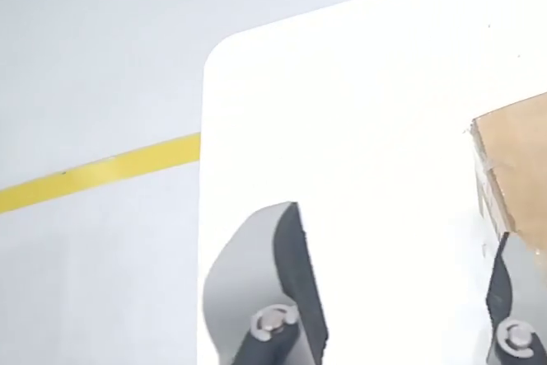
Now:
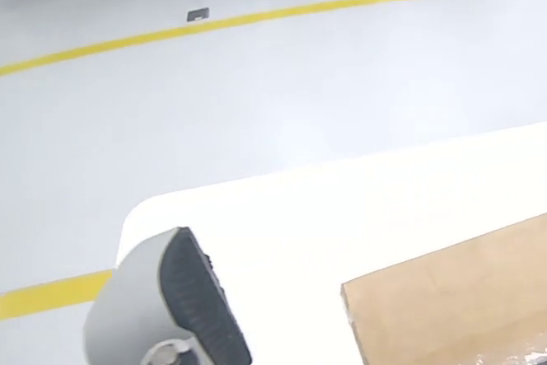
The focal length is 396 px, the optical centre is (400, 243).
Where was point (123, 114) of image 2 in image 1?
out of view
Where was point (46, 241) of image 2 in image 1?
[142, 105]
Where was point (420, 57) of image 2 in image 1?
out of view
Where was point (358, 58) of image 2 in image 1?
out of view
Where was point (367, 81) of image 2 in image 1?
out of view
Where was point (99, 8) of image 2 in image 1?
out of view
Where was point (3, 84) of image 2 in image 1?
out of view
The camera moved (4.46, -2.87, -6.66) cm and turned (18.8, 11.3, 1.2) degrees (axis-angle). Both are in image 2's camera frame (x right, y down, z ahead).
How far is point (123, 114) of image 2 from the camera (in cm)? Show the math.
Match in image 1: out of view, so can't triangulate
Depth by eye ≈ 163.2 cm
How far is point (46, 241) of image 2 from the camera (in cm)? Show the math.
Match in image 1: (142, 105)
Lens distortion: too large to triangulate
Depth by eye ≈ 128.7 cm
